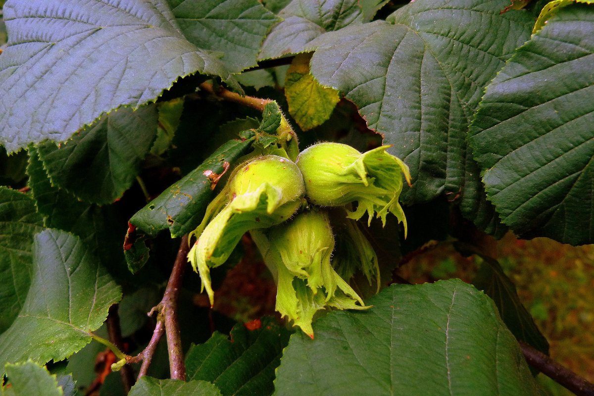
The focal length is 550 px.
(1) How much jaw opening does the hazelnut cluster located at x=303, y=223 require? Use mm.
Solution: Approximately 56 mm.
(2) Is the width of the unripe nut located at x=354, y=179 above 35 mm? True or false?
Solution: False.
(3) How long would the green hazelnut located at x=247, y=210 be if I held it up to a ruler? Use mm.
Solution: Approximately 33 mm.
(4) What distance separates the unripe nut located at x=354, y=179 from the camera? Use mm.
Solution: Approximately 127 mm.
